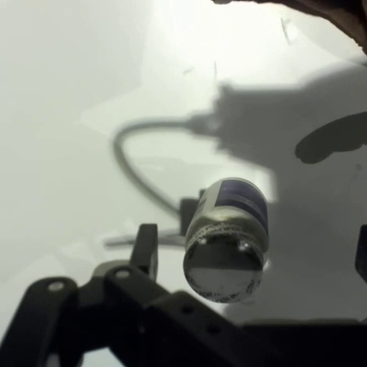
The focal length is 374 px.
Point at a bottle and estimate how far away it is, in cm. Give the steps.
Pixel: (237, 217)
Edges: (185, 239), (268, 242)
Size in pixels = sqrt((268 - 185)^2 + (242 - 239)^2) = 83 px
Real size ≈ 4.5 cm
Distance from the camera = focal length * real size / size in pixels = 374 * 4.5 / 83 = 20.3 cm
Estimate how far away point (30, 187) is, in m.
0.29
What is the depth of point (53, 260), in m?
0.31
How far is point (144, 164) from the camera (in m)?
0.27
